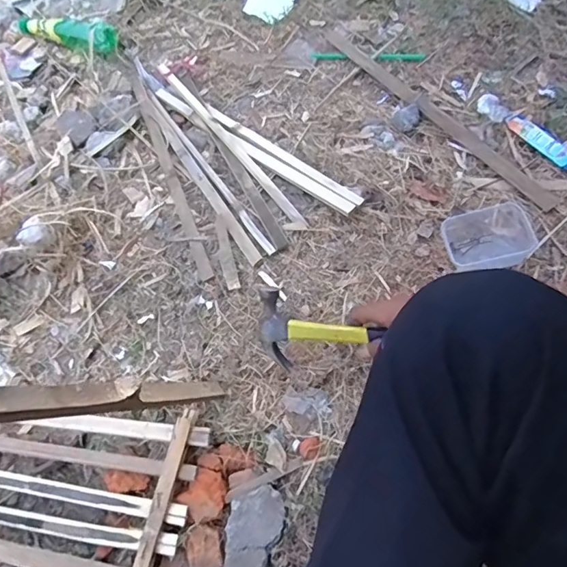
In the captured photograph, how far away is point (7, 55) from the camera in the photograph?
1002 mm

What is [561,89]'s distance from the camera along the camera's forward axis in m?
0.762

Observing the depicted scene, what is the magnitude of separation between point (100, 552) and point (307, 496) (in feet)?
0.796

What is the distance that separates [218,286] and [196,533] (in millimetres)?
314

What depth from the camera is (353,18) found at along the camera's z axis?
3.012 feet

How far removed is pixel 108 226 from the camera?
0.755m

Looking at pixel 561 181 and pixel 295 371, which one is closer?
pixel 295 371

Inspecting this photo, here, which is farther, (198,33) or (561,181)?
(198,33)

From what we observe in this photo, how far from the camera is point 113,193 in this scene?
0.795m

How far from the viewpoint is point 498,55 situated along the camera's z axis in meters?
0.820

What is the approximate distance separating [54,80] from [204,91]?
31.4cm

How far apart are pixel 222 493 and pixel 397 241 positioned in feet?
1.331

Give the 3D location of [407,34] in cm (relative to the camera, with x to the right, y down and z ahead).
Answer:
(23.1, -46.0, 86.8)

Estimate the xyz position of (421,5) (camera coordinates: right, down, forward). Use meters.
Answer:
(0.272, -0.545, 0.919)

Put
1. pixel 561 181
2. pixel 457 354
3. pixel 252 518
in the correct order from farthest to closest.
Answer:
pixel 561 181 > pixel 252 518 > pixel 457 354

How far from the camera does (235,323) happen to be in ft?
2.110

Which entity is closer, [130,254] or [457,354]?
[457,354]

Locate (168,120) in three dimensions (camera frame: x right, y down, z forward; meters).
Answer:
(-0.211, -0.301, 0.876)

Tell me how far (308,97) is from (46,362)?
2.000 ft

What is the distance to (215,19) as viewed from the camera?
3.226 ft

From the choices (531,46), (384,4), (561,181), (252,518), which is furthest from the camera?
(384,4)

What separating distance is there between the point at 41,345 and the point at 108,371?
12.2cm

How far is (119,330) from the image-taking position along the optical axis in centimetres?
68.3
